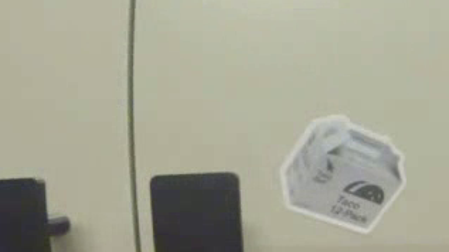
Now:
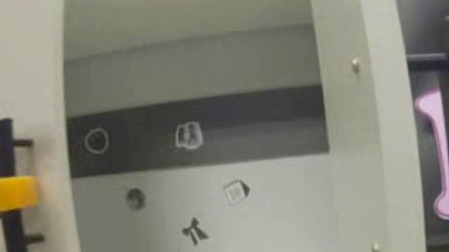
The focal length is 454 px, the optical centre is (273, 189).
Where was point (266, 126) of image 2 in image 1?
hidden
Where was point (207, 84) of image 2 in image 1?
hidden
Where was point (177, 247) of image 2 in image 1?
out of view
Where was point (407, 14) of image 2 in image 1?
out of view
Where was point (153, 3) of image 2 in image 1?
out of view
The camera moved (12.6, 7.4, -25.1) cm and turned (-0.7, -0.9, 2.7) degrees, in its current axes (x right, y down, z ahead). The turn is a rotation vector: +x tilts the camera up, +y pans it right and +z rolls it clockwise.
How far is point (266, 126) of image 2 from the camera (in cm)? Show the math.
Match in image 1: hidden, so can't triangulate
Estimated depth ~ 70.9 cm
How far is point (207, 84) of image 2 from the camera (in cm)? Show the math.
Match in image 1: hidden, so can't triangulate
Estimated depth ~ 70.5 cm
